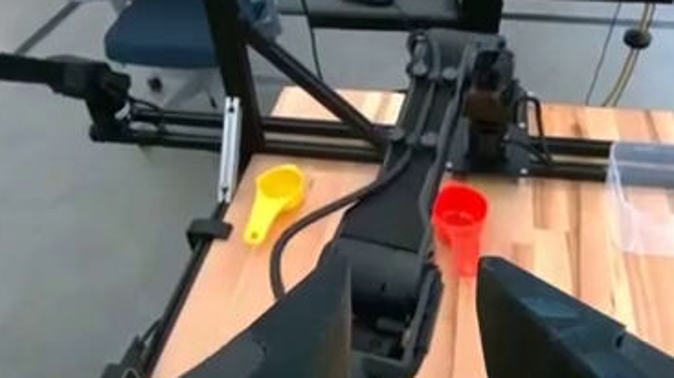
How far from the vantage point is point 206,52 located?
199.8 centimetres

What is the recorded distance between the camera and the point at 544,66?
2658 millimetres

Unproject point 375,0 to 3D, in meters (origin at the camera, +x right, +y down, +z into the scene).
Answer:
(0.076, -0.364, 1.146)

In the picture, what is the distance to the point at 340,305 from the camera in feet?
0.294

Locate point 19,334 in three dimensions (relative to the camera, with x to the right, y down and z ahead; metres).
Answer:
(-0.916, 0.422, 1.763)

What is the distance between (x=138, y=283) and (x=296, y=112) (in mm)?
1099

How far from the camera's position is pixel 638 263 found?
0.746 m

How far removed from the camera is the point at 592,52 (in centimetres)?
272.2

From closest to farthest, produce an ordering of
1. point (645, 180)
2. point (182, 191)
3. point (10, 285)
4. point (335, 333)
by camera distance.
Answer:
point (335, 333), point (645, 180), point (10, 285), point (182, 191)

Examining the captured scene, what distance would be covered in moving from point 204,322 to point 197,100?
1881mm

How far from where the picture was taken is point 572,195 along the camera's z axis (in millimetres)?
840

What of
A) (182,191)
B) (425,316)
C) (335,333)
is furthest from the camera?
(182,191)

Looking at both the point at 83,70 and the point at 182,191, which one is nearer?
the point at 83,70

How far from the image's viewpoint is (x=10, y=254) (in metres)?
1.994

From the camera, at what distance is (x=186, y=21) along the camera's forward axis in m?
2.123

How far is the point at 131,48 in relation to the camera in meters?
2.069

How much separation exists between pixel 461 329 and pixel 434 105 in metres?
0.345

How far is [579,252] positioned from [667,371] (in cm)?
75.7

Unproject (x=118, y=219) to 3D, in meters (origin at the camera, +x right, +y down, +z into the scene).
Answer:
(-0.748, 0.104, 2.084)

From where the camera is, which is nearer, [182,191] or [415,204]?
[415,204]

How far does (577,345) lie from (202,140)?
0.937 m

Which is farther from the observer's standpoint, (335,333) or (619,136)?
(619,136)

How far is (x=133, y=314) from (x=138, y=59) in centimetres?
87.2
